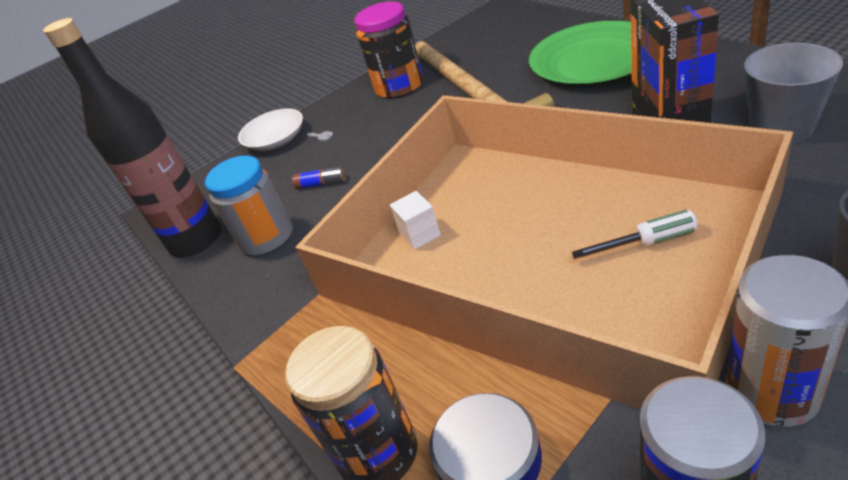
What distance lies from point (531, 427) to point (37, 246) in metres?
2.535

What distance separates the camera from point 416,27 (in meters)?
3.157

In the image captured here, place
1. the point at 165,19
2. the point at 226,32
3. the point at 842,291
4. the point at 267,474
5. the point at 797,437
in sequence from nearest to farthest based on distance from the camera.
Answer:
1. the point at 842,291
2. the point at 797,437
3. the point at 267,474
4. the point at 226,32
5. the point at 165,19

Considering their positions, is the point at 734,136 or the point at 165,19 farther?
the point at 165,19

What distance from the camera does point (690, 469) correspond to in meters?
0.337

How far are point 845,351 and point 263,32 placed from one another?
3638 millimetres

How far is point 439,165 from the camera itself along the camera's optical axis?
32.14 inches

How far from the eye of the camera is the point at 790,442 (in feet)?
1.487

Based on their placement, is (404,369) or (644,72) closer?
(404,369)

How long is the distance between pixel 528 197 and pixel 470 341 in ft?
0.732

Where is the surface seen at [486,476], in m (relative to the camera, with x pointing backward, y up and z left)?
(-0.451, -0.172, -0.046)

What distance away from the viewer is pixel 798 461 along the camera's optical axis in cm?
44.2

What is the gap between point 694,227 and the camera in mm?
609

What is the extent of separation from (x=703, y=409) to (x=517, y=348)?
0.196 m

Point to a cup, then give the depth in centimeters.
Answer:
(790, 99), 64.6 centimeters

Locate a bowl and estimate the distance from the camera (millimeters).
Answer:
(271,130), 1001 millimeters

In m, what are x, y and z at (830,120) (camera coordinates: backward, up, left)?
(-0.706, 0.136, -0.464)

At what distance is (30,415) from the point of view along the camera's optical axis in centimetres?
175.2

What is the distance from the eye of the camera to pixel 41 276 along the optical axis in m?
2.268
